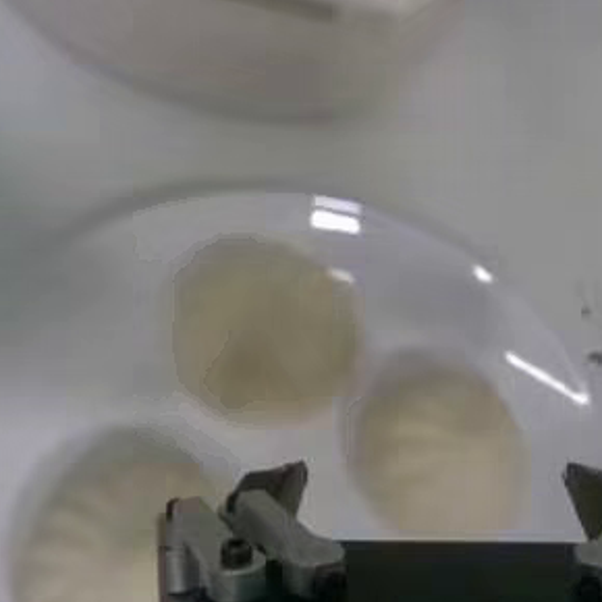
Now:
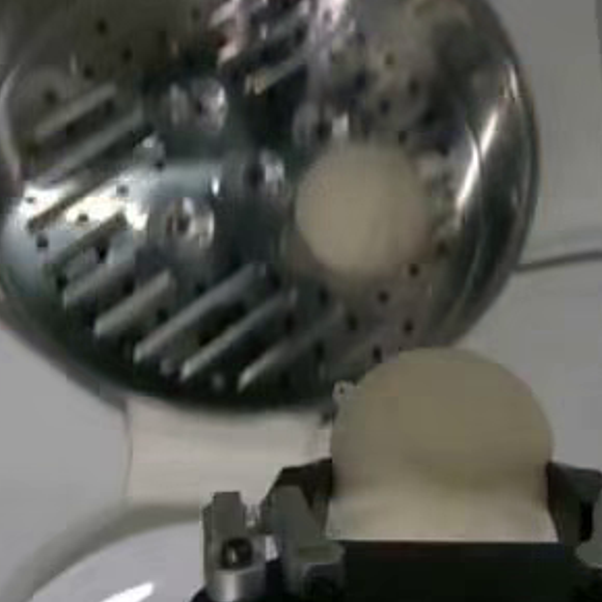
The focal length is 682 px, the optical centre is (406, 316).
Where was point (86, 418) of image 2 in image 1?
[53, 61]
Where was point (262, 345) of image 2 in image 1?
out of view
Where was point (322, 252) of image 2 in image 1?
out of view
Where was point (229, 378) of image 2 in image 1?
out of view
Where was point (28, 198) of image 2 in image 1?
out of view
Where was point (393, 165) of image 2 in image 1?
out of view
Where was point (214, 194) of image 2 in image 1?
out of view
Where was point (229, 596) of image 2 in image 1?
on the gripper
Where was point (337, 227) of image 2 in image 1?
out of view
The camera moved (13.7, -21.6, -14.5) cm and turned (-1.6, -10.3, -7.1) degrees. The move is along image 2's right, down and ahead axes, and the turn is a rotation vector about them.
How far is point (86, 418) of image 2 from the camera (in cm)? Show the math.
In image 1: (53, 61)
Lens distortion: small
Without the rotation = (53, 61) rotated by (1.6, 10.3, 7.1) degrees = (226, 25)
Parallax in y = 25 - 418 = -393 px
Pixels from centre = 25 - 316 = -291 px
Depth = (focal length * move down - pixels from centre * move ahead) / parallax = (682 * (-21.6) - (-291) * (-14.5)) / (-393) = (-14731.2 - 4219.5) / (-393) = -18950.7 / (-393) = 48.2 cm
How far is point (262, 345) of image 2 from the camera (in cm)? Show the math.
In image 1: out of view, so can't triangulate
Depth: about 37.7 cm
